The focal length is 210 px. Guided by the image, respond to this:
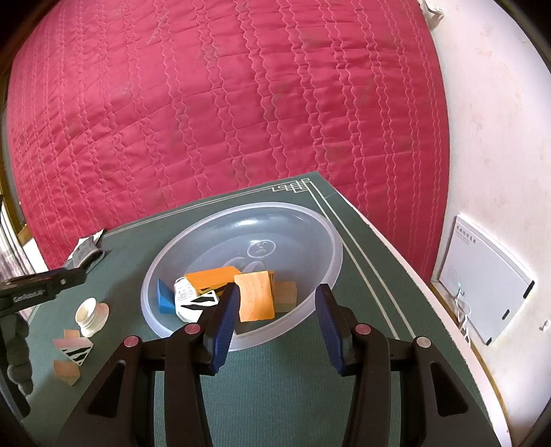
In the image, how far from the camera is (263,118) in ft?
1.407

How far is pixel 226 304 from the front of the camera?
0.095 meters

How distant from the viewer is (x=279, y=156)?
476mm

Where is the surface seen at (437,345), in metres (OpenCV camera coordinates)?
(0.127, 0.089, 0.112)

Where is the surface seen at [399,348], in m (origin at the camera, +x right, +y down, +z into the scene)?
(0.049, 0.046, 0.065)

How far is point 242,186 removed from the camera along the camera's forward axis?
0.500 meters

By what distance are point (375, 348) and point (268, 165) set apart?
470mm

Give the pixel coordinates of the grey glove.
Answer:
[86, 251]

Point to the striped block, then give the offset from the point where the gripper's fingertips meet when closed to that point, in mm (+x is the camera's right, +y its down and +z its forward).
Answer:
(195, 304), offset (-72, 27, 41)

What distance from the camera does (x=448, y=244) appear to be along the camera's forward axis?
62.4cm

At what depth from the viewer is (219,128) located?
0.428 m

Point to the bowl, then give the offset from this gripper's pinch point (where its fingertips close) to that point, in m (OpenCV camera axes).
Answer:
(331, 241), offset (0.054, -0.028, 0.078)

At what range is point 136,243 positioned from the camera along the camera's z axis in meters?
0.375

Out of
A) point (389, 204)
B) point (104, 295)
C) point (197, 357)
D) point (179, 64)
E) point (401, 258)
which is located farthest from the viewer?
point (389, 204)

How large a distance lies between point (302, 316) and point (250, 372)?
0.063 m

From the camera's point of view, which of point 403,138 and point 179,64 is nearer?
point 179,64

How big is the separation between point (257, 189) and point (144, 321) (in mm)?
353

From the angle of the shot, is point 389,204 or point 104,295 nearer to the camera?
point 104,295

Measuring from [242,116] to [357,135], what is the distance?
0.914 ft

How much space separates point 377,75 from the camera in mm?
378
